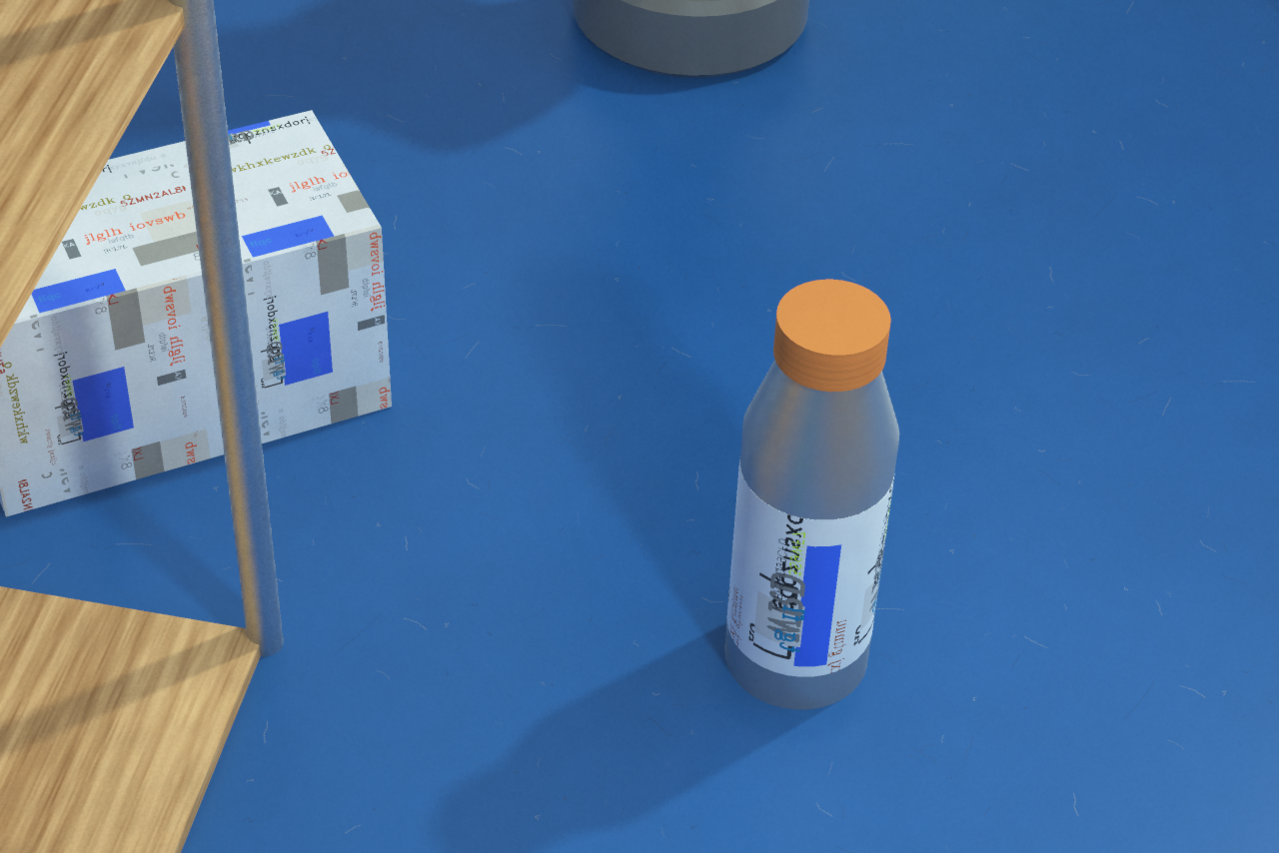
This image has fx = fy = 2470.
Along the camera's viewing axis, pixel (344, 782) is 27.7 in out.
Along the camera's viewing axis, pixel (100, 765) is 27.5 in out.
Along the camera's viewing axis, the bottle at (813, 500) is 26.3 in out.
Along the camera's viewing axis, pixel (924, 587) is 30.1 in out.
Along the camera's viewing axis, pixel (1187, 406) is 32.5 in out.
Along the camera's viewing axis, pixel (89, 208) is 30.0 in out.
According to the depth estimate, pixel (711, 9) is 36.5 in from the camera.
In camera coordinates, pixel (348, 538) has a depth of 30.4 in.
